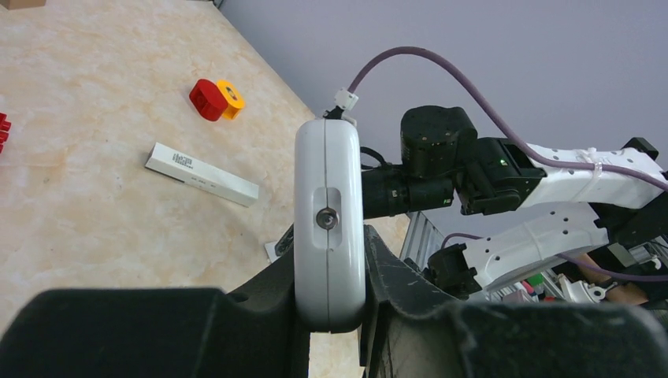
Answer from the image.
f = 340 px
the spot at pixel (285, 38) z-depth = 83.2 centimetres
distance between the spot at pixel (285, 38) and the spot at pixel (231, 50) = 16.0 centimetres
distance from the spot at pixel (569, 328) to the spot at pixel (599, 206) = 56.2 centimetres
